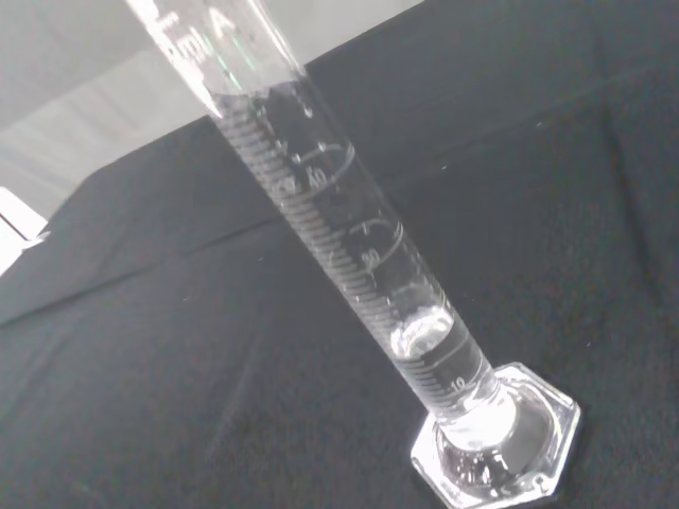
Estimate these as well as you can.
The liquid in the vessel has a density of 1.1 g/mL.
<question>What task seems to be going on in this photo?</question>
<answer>Someone or something appears to be measuring out a volume of liquid.</answer>
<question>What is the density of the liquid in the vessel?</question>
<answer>1.1 g/mL</answer>
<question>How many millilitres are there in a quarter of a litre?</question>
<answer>250 millilitres</answer>
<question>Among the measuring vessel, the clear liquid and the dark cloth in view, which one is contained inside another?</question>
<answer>Liquid</answer>
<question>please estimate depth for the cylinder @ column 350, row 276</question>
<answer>About 18.2 centimeters</answer>
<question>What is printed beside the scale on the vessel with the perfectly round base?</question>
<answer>The vessel's base is not round but hexagonal, and numbers are printed beside its scale.</answer>
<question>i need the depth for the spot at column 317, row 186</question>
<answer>About 16.5 centimeters</answer>
